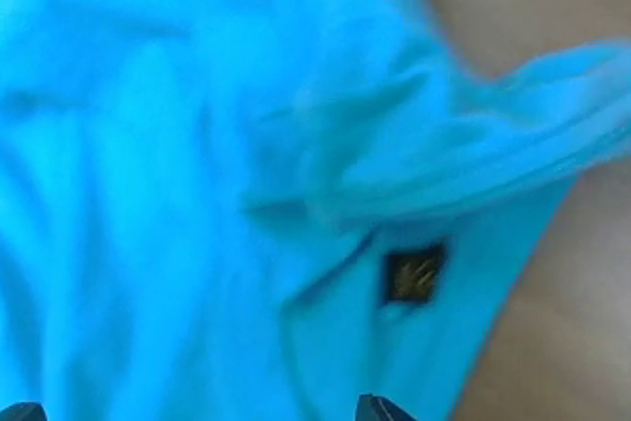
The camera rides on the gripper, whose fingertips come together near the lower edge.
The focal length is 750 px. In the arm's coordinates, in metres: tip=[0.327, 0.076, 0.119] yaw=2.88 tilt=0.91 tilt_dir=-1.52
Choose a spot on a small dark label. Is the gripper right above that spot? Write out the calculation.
Small dark label: at (412, 272)
Where the gripper would land: (314, 374)
Offset right in the picture ≈ 0.030 m
Offset up in the picture ≈ 0.031 m
Picture right, in the arm's axes = (cos(yaw), sin(yaw)) = (cos(2.88), sin(2.88)) = (-0.966, 0.259)
Picture up, in the arm's axes = (-sin(yaw), cos(yaw)) = (-0.259, -0.966)
Move = offset right · picture right + offset up · picture up = 0.030 · (-0.966, 0.259) + 0.031 · (-0.259, -0.966) = (-0.037, -0.022) m
Goal = tip + move = (0.327, 0.076) + (-0.037, -0.022) = (0.290, 0.054) m
Distance to move = √((-0.037)² + (-0.022)²) = 0.043 m
Lined up (within 0.02 m)? 0.043 ≥ 0.02, so no
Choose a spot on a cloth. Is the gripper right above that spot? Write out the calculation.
Cloth: at (142, 112)
Where the gripper would land: (314, 374)
Offset right in the picture ≈ -0.055 m
Offset up in the picture ≈ 0.085 m
Picture right, in the arm's axes = (cos(yaw), sin(yaw)) = (cos(2.88), sin(2.88)) = (-0.966, 0.259)
Picture up, in the arm's axes = (-sin(yaw), cos(yaw)) = (-0.259, -0.966)
Move = offset right · picture right + offset up · picture up = -0.055 · (-0.966, 0.259) + 0.085 · (-0.259, -0.966) = (0.031, -0.096) m
Goal = tip + move = (0.327, 0.076) + (0.031, -0.096) = (0.358, -0.020) m
Distance to move = √(0.031² + (-0.096)²) = 0.101 m
Lined up (within 0.02 m)? 0.101 ≥ 0.02, so no
